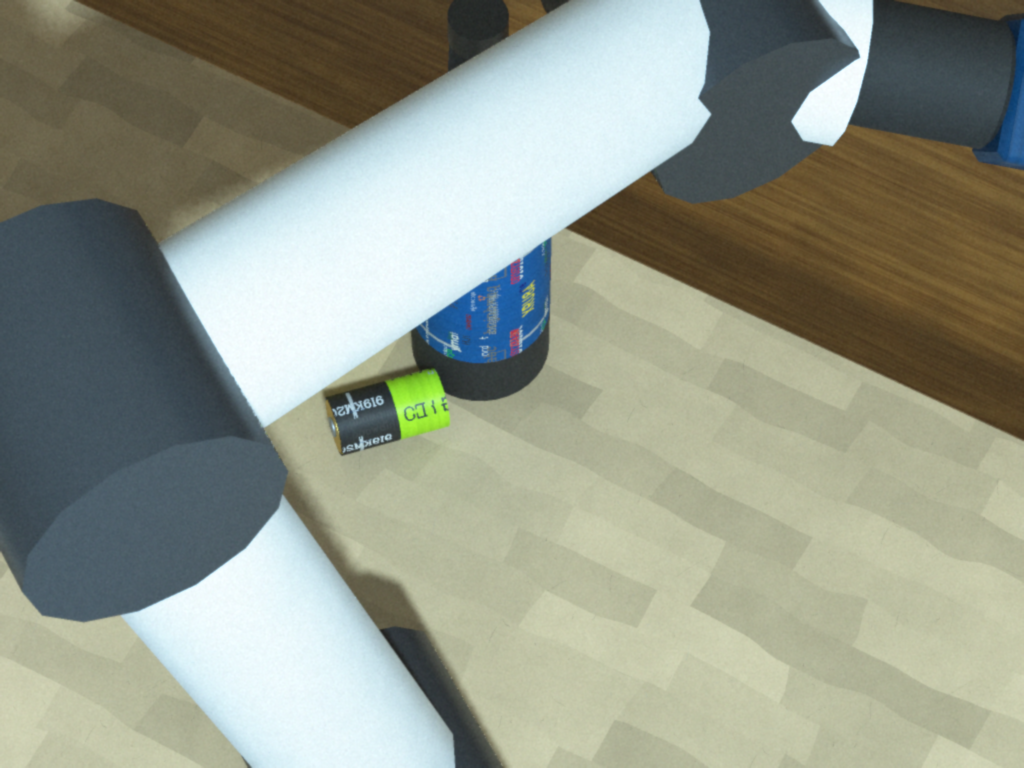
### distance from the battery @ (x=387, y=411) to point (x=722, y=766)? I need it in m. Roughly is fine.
That's roughly 0.3 m.

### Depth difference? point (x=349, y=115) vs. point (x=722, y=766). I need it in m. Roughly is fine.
0.8 m more distance.

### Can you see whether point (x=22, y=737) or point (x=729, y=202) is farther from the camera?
Point (x=729, y=202) is more distant.

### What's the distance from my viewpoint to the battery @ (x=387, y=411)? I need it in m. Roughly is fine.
Depth: 2.1 m.

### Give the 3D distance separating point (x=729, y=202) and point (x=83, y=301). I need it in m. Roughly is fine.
Somewhere around 1.3 m.

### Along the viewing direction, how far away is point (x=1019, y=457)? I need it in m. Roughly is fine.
2.2 m, roughly.

